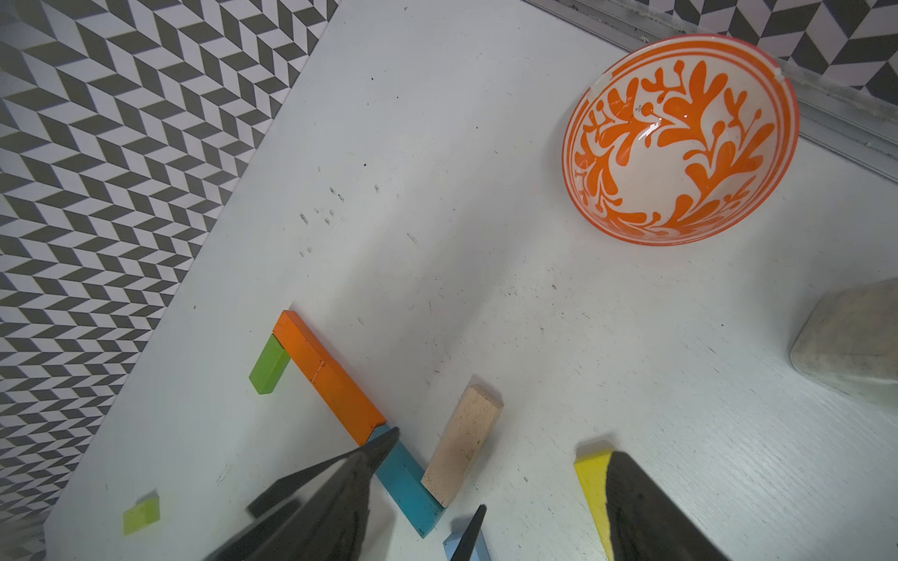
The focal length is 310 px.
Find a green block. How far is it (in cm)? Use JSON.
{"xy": [269, 364], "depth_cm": 35.1}
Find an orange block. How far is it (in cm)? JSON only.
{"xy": [326, 376], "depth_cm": 31.4}
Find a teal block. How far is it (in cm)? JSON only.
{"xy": [403, 475], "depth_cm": 26.4}
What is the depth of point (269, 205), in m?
0.411
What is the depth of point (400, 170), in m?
0.324
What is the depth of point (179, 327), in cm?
45.9
